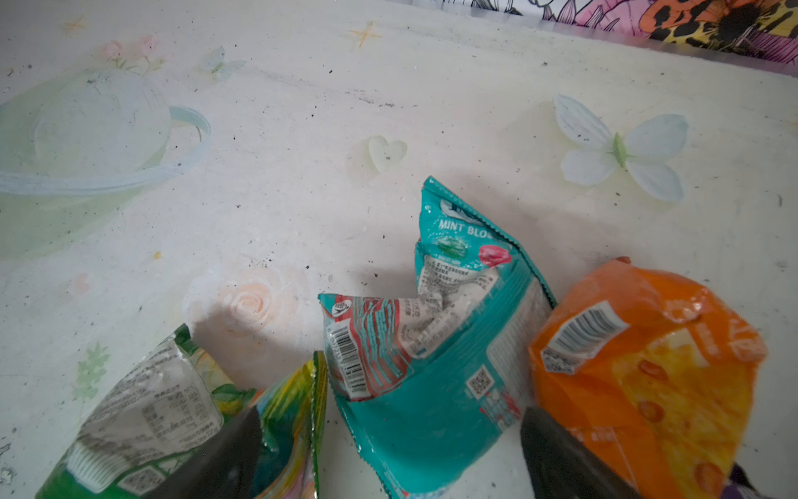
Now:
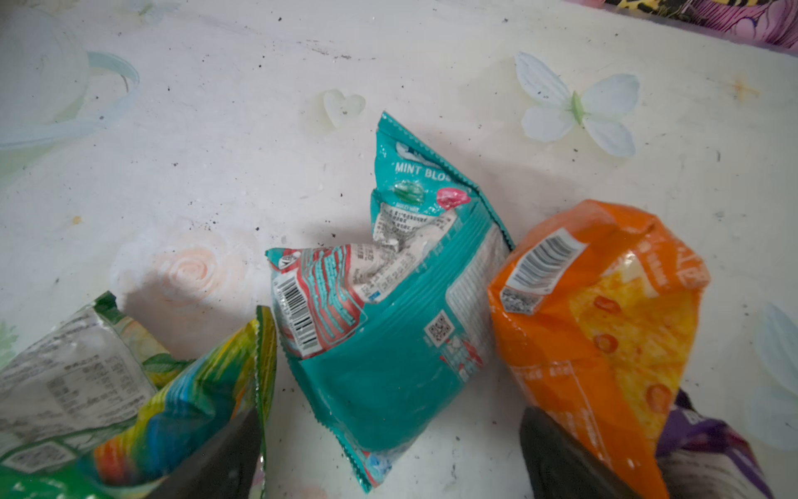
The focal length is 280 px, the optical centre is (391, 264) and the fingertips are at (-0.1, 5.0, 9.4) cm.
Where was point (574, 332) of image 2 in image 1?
[617, 396]
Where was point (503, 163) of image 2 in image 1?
[541, 207]
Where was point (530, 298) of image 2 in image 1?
[572, 360]
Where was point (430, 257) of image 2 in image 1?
[473, 315]
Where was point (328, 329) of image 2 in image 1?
[377, 379]
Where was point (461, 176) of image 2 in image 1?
[502, 233]
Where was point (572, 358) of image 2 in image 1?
[615, 424]
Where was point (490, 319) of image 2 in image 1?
[530, 375]
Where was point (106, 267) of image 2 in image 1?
[179, 298]
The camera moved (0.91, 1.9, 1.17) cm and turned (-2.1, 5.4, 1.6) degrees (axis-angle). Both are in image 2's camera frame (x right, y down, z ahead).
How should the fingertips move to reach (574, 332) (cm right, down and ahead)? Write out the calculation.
Match in image 1: (617, 396)
Lens distortion: small, but non-square pixels can throw off triangulation
Estimated depth ≈ 12.0 cm
Right of the camera ≈ 7.9 cm
Down from the camera ≈ 2.7 cm
From the fingertips = (right, down, depth) - fingertips = (7.9, 2.7, 12.0) - (-0.1, 5.0, 9.4) = (8.0, -2.3, 2.6) cm
Between the fingers? no
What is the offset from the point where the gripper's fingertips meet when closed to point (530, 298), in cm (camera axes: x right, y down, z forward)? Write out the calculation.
Match in image 1: (572, 360)
Lens distortion: small, but non-square pixels can throw off triangulation
Estimated depth ≈ 11.8 cm
Right of the camera = (x - centre x) · depth / focal length = (530 - 391) · 11.8 / 280 = 5.9 cm
Down from the camera = (y - centre y) · depth / focal length = (298 - 264) · 11.8 / 280 = 1.4 cm
From the fingertips = (right, down, depth) - fingertips = (5.9, 1.4, 11.8) - (-0.1, 5.0, 9.4) = (6.0, -3.6, 2.4) cm
Between the fingers? no
